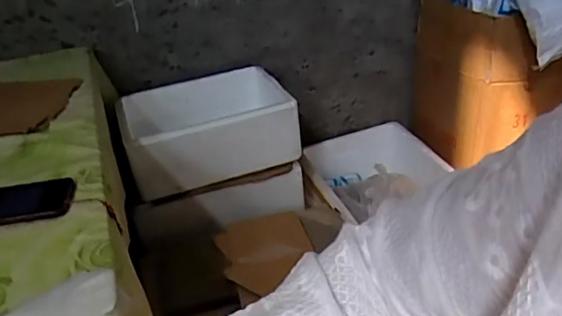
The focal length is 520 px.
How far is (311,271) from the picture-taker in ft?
1.14

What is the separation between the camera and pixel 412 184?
133.7 centimetres

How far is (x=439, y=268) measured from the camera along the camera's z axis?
289mm

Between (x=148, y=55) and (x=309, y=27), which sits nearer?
(x=148, y=55)

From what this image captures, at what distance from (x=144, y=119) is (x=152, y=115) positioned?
24mm

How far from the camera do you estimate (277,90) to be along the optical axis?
1.22 metres

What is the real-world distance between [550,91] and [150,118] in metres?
1.02

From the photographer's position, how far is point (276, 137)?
1.20m

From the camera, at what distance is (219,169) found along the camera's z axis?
3.844 ft

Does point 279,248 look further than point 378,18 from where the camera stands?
No

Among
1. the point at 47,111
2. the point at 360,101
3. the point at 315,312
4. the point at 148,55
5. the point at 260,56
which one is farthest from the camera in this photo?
the point at 360,101

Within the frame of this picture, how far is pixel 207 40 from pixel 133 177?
413mm

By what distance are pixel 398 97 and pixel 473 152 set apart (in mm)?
326

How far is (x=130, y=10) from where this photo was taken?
118.3cm

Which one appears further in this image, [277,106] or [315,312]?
[277,106]

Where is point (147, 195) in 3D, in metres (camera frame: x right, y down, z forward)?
(-0.289, 0.081, 1.133)

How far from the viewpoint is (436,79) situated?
4.300ft

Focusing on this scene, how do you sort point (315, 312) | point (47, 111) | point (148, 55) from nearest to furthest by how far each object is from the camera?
point (315, 312)
point (47, 111)
point (148, 55)

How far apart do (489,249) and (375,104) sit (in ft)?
4.68

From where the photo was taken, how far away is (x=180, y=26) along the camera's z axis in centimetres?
125.9

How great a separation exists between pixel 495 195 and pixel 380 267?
0.09 metres

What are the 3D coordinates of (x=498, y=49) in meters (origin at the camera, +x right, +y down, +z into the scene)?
(0.519, -0.258, 1.249)

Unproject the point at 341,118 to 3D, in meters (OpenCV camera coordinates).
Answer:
(0.190, -0.123, 1.643)
